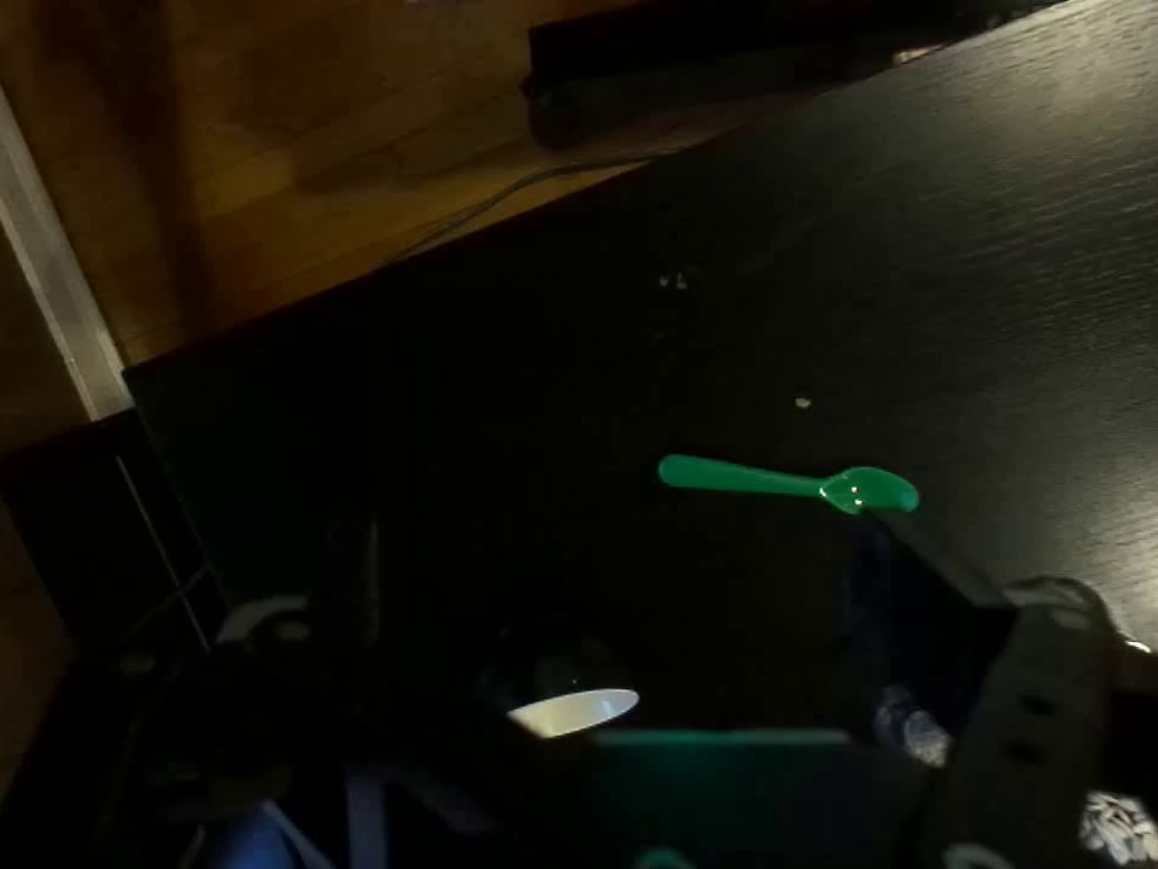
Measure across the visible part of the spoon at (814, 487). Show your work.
Real size: about 16.0 cm
Edge pixels: (662, 477), (918, 494)
Apparent size = sqrt((918 - 662)^2 + (494 - 477)^2) = 257 px
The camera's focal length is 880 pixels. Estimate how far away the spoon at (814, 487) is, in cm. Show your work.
Depth = focal length * real size / apparent size = 880 * 16.0 / 257 = 54.8 cm
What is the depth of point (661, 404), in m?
0.595
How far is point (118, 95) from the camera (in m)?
1.522
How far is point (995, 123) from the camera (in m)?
0.504
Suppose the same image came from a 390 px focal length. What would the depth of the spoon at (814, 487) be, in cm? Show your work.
Depth = focal length * real size / apparent size = 390 * 16.0 / 257 = 24.3 cm
